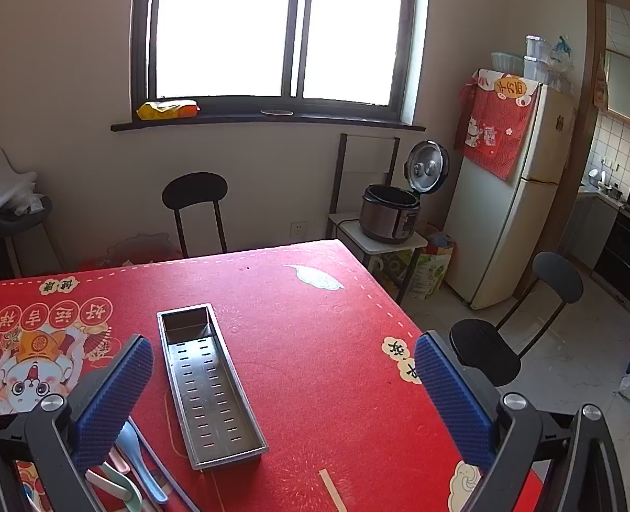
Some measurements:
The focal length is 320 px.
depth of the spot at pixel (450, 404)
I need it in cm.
9.0

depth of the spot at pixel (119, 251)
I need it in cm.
122.5

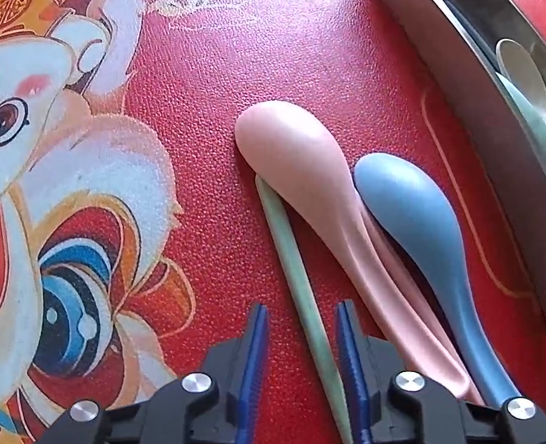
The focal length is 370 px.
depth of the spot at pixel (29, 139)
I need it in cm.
14.3

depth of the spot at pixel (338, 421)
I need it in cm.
11.9

